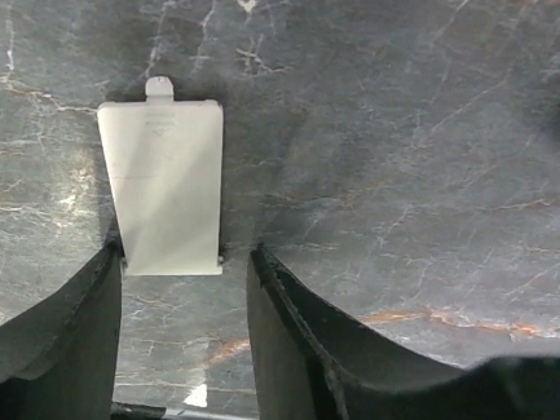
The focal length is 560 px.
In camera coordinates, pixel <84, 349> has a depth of 8.8cm.
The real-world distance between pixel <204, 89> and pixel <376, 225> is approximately 6.2cm.
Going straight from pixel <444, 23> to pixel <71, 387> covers 8.4cm.
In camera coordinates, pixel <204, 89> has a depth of 10.4cm.
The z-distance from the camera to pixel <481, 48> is 10.4cm.
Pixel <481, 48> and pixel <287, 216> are 5.7cm apart.
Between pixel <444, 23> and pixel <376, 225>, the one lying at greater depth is pixel <376, 225>.
